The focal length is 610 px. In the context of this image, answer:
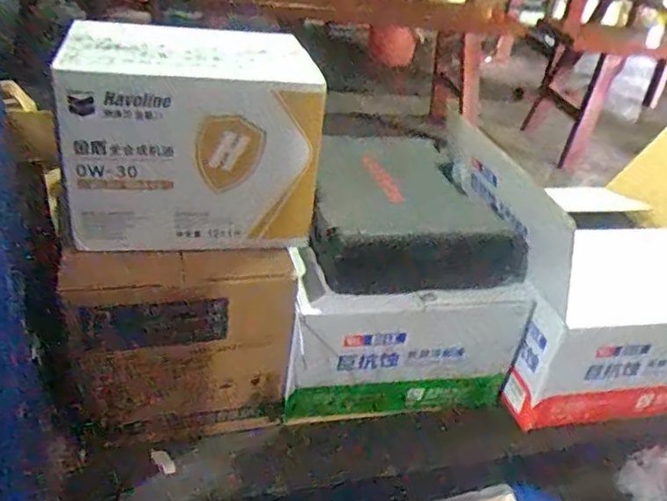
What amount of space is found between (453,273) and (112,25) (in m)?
0.671

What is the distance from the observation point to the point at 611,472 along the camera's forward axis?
1.135 meters

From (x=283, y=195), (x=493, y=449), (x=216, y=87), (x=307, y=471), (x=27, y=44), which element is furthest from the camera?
(x=493, y=449)

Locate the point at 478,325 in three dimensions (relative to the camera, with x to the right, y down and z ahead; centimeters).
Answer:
(24.9, 12.9, 103.9)

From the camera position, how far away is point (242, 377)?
3.153 ft

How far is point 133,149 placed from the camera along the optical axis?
81.1 cm

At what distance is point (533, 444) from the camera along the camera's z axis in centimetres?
113.9

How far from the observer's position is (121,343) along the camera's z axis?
0.853 metres

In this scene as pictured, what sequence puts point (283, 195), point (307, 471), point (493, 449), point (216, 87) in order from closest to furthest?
point (216, 87) < point (283, 195) < point (307, 471) < point (493, 449)

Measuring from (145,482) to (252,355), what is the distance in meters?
0.253

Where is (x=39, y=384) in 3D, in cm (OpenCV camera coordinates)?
(-41.1, 18.6, 84.7)

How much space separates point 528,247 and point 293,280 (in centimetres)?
45.1

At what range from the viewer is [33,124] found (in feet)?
2.468

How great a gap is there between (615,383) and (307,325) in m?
0.587

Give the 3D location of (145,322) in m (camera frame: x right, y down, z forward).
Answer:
(-0.262, 0.100, 0.848)

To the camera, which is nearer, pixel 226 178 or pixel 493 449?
pixel 226 178

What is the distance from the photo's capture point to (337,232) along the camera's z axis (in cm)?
94.7

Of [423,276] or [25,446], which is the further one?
[423,276]

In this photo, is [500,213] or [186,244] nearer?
[186,244]

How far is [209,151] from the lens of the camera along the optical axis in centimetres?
83.6

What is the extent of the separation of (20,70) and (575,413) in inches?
41.42

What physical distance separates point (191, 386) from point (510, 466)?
2.000ft

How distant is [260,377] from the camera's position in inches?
38.14
